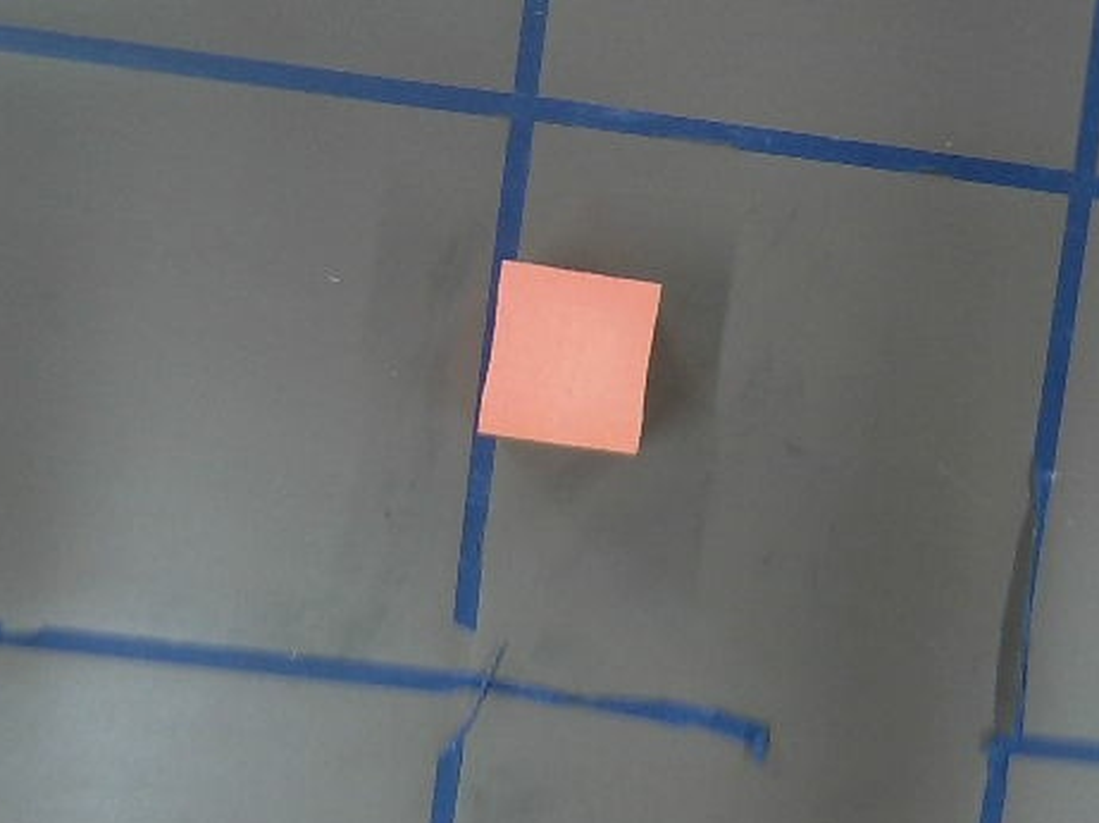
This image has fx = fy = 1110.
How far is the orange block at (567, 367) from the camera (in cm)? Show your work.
Actual size ≈ 6.2 cm
Edges: (558, 442), (581, 271)
Size in pixels = √((581 − 558)² + (442 − 271)²) = 173 px
Depth = focal length × actual size ÷ size in pixels = 1110 × 6.2 ÷ 173 = 39.8 cm
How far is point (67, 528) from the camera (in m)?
0.461
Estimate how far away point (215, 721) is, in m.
0.472
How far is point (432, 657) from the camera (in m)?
0.474
